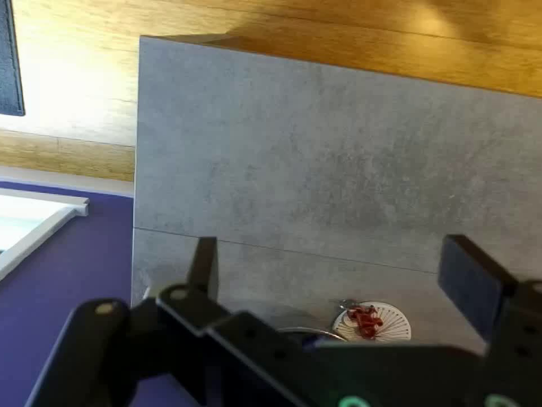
For this image, determine the depth of the white disc at <393, 325>. Round it. Write numbers in words. Fifty-four centimetres
For this image, determine the depth of the spot at <43, 165>. Round it. Write numbers in words. One hundred nine centimetres
Please determine how far apart the spot at <43, 165> and the white disc at <393, 325> are. Round it. Write numbers in words. Ninety-eight centimetres
Is the spot at <87, 135> more than 64 centimetres from where the picture was taken? Yes
